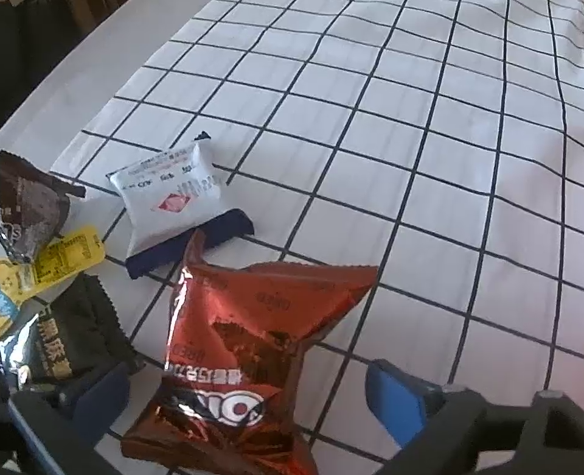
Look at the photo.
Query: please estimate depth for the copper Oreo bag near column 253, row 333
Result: 146 mm or so.
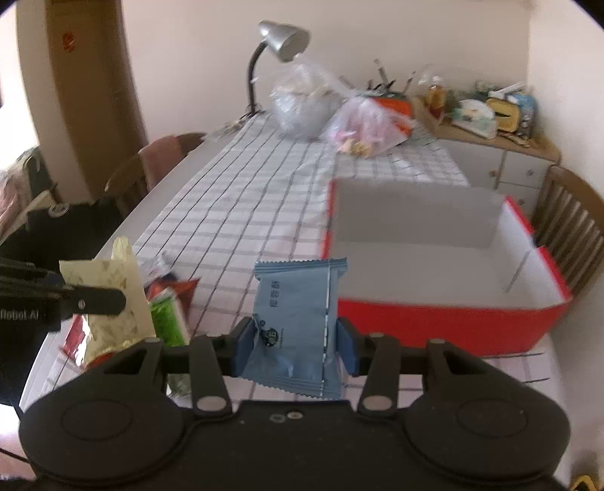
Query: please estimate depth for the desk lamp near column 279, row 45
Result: 672 mm or so.
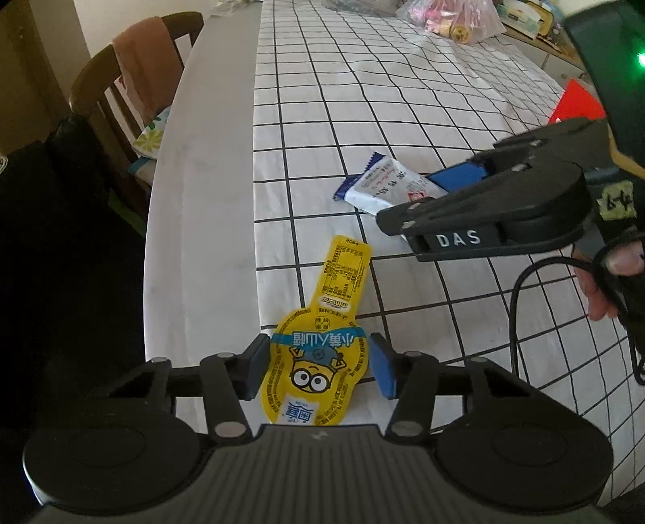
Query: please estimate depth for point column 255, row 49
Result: 359 mm or so.
